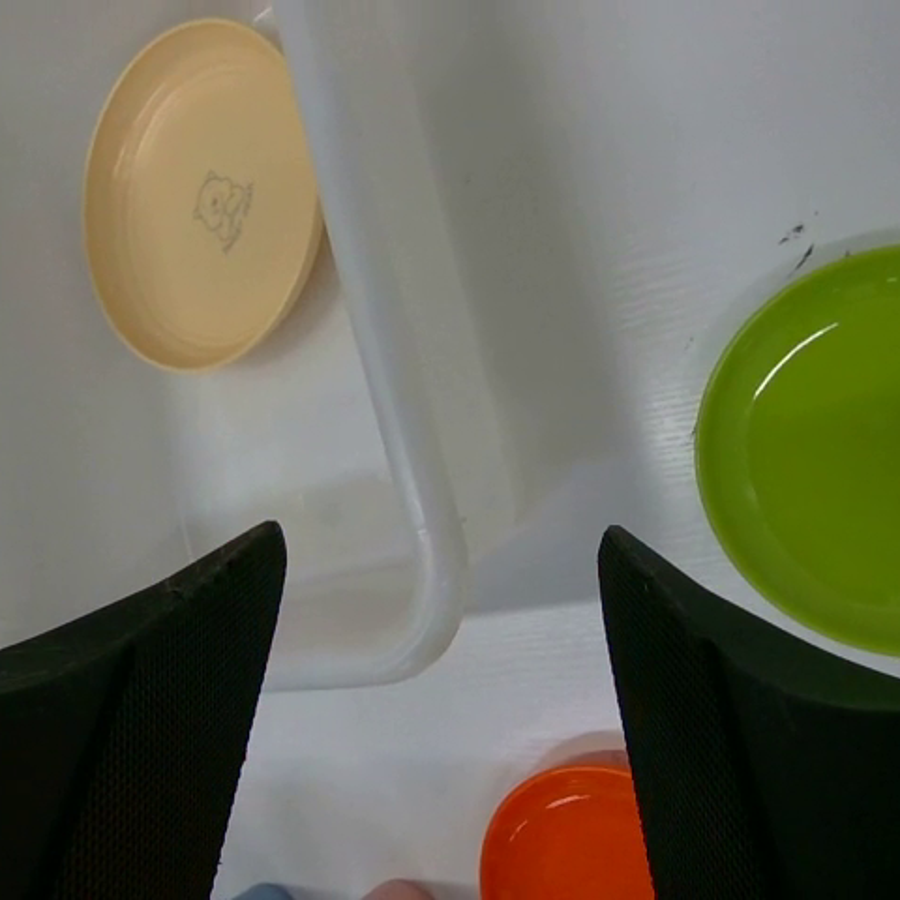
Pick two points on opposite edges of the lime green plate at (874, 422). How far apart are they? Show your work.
Actual size ≈ 14.9 cm
Edges: (873, 252), (873, 649)
Apparent size = 649 - 252 = 397 px
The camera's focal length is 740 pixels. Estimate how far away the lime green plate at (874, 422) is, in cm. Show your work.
Depth = focal length * actual size / apparent size = 740 * 14.9 / 397 = 27.8 cm
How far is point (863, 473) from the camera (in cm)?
28.3
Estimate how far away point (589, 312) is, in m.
0.340
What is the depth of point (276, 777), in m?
0.460
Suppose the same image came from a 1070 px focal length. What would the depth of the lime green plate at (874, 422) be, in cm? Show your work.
Depth = focal length * actual size / apparent size = 1070 * 14.9 / 397 = 40.2 cm
